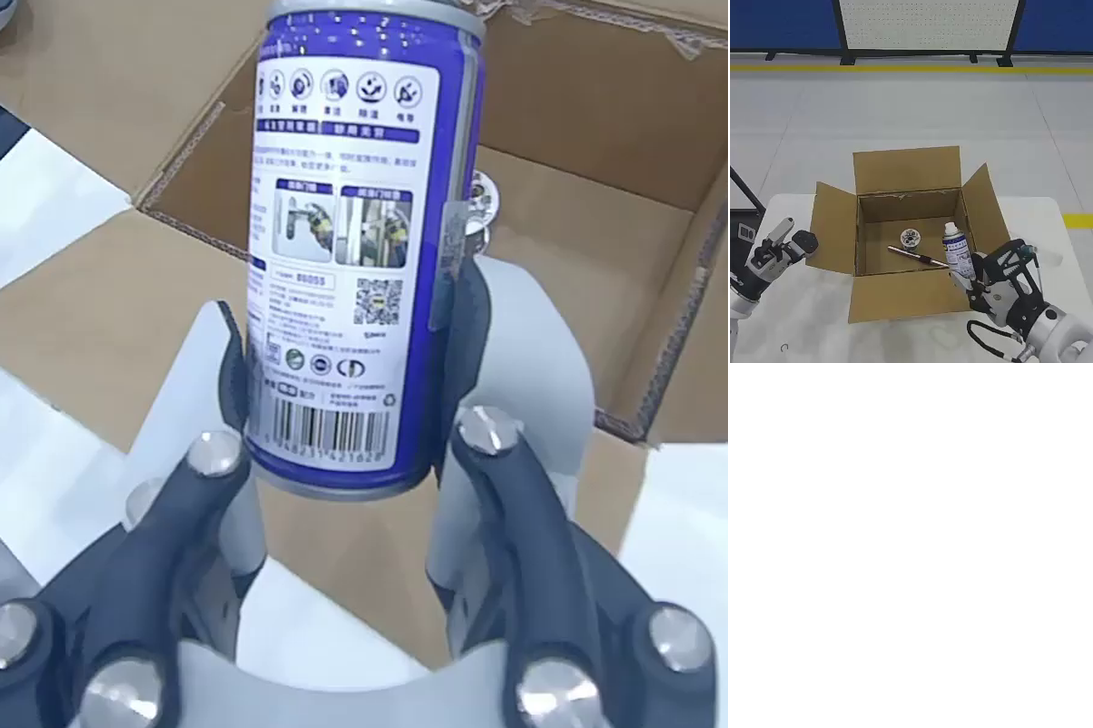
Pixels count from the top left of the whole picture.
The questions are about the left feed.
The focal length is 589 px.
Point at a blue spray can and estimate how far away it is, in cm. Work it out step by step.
Position in the image: (356, 210)
Opposite edges: (249, 185), (469, 196)
Apparent size = √((469 - 249)² + (196 - 185)²) = 220 px
Actual size ≈ 3.9 cm
Distance = focal length × actual size / apparent size = 589 × 3.9 / 220 = 10.4 cm
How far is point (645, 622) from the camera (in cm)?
6.9
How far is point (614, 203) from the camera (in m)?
0.45
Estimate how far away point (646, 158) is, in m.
0.41
